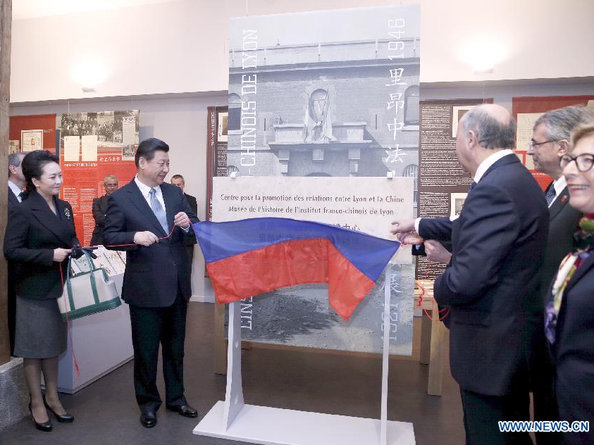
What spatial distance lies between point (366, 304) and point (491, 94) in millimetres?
3766

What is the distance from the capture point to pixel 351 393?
3297 mm

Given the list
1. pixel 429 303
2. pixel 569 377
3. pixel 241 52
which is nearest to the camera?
pixel 569 377

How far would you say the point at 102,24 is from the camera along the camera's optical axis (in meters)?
6.12

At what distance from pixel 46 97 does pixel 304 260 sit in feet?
18.9

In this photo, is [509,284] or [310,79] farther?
[310,79]

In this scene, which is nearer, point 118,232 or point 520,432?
point 520,432

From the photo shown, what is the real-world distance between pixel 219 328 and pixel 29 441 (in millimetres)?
1506

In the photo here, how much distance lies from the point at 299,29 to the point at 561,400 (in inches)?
97.5

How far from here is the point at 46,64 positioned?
640cm

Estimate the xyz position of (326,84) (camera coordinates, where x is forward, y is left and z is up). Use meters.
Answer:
(2.81, -0.19, 0.89)

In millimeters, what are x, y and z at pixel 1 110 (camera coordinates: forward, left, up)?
(2631, 1804, 685)

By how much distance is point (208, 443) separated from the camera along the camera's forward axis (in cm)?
251

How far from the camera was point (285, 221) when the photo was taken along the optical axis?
257cm

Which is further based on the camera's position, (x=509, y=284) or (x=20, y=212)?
(x=20, y=212)

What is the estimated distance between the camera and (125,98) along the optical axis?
244 inches

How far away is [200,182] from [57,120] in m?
2.57

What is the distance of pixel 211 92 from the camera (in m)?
5.81

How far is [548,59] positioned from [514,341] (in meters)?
4.47

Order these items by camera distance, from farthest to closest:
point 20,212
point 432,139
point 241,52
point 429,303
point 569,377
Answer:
point 432,139 → point 429,303 → point 241,52 → point 20,212 → point 569,377

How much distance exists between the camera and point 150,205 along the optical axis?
269cm

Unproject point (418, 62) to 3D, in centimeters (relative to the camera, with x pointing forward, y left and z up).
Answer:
(268, -75, 99)

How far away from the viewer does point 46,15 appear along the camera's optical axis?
251 inches
